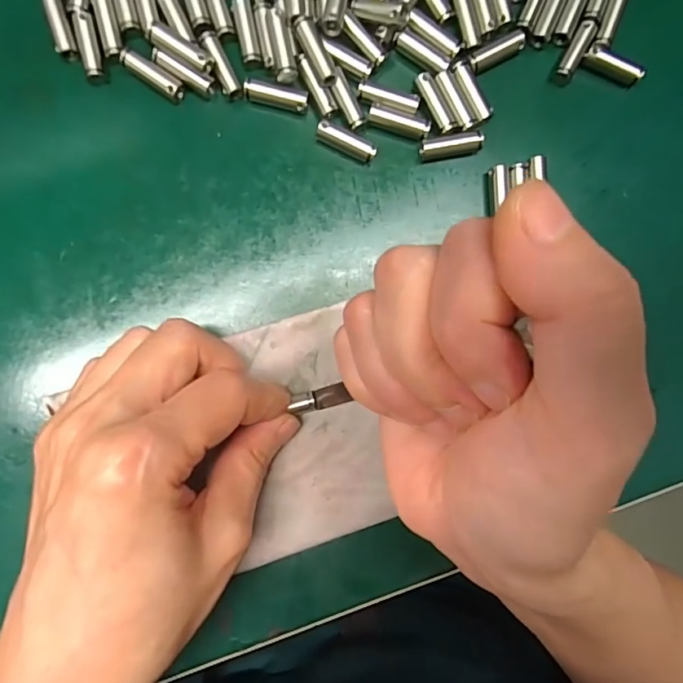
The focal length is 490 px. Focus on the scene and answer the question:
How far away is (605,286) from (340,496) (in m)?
0.132

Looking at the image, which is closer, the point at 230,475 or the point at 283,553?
the point at 230,475

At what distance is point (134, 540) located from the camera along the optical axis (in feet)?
0.410

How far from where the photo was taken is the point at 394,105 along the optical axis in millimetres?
191

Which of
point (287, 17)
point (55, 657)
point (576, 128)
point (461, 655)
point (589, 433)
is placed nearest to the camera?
point (589, 433)

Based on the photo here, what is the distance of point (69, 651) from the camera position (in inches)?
4.86

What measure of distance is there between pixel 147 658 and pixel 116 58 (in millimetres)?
203

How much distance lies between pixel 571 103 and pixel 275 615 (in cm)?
24.0

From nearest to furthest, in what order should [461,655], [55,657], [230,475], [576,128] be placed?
[55,657] → [230,475] → [576,128] → [461,655]

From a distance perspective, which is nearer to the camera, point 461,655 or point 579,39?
point 579,39

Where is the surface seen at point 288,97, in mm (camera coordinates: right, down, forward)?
(-20, -95, 188)

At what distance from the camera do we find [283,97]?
188 mm

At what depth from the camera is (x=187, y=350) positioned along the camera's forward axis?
15.6 centimetres

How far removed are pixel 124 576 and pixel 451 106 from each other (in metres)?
0.195

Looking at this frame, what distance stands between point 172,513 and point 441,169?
16.1cm

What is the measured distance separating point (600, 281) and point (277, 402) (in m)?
0.117

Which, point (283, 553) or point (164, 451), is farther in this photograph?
point (283, 553)

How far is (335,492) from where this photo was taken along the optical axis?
18.7cm

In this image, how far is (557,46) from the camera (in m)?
0.201

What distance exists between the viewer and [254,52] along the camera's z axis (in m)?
0.188

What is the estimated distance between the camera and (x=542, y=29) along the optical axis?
196mm

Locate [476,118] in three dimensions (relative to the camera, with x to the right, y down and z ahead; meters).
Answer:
(0.053, -0.088, 0.193)

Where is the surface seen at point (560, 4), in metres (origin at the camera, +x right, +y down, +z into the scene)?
(0.088, -0.136, 0.196)
